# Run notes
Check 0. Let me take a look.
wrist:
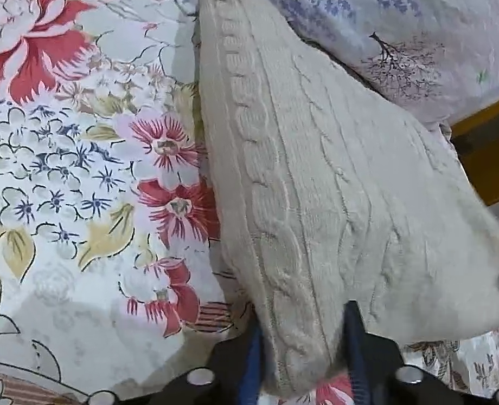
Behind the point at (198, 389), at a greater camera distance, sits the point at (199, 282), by five centimetres.
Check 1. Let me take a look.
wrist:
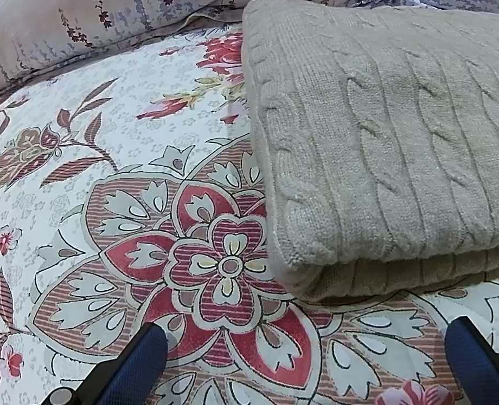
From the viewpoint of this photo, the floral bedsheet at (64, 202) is seventeen centimetres away.
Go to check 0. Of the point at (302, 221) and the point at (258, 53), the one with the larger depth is the point at (258, 53).
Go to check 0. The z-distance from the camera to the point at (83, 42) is fourteen centimetres.
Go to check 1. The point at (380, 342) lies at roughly ten centimetres from the camera.
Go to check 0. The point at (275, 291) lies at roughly eleven centimetres from the camera.
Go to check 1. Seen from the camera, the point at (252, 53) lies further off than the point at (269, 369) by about four centimetres.
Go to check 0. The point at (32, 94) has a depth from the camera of eleven centimetres.
